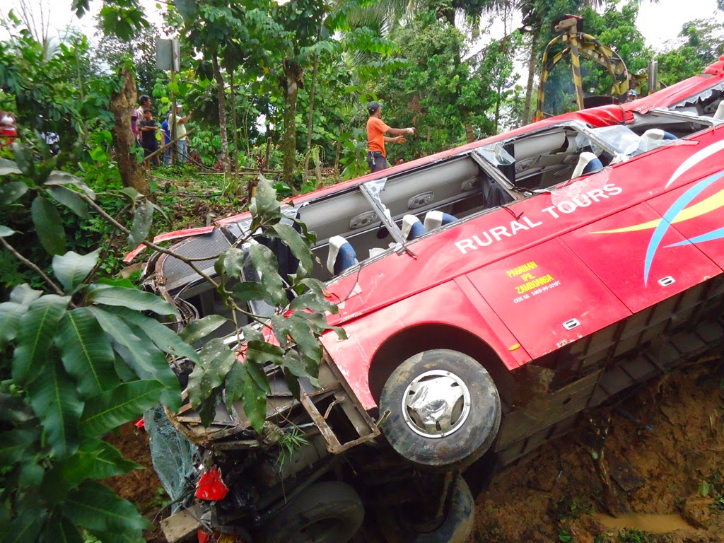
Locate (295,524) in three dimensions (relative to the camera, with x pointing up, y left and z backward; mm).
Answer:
(-1502, 393, -3232)

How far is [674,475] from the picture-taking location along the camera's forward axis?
4676mm

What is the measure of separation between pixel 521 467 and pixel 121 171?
560cm

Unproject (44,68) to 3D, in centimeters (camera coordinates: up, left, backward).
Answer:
(246, 383, -658)

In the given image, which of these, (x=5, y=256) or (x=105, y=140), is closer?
(x=5, y=256)

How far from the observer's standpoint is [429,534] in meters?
3.88

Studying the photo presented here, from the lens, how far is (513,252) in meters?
3.64

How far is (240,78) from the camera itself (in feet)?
22.8

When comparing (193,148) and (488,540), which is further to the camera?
(193,148)

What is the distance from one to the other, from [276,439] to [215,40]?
15.7 feet

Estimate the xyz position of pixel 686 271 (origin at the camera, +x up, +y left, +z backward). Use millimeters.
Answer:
(2, -2157, -3613)

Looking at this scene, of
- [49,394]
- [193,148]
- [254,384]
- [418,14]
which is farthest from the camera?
[418,14]

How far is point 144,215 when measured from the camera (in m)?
1.98

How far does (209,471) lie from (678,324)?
366cm

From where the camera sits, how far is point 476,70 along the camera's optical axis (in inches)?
496

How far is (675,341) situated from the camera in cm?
455

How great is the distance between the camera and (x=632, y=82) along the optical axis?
760 cm

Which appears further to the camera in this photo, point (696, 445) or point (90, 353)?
point (696, 445)

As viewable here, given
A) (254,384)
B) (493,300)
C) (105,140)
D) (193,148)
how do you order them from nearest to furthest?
(254,384) → (493,300) → (105,140) → (193,148)

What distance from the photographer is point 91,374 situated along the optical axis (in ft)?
4.28

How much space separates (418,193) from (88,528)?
409cm

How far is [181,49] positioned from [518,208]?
591 cm

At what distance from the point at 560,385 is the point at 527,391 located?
1.29 ft
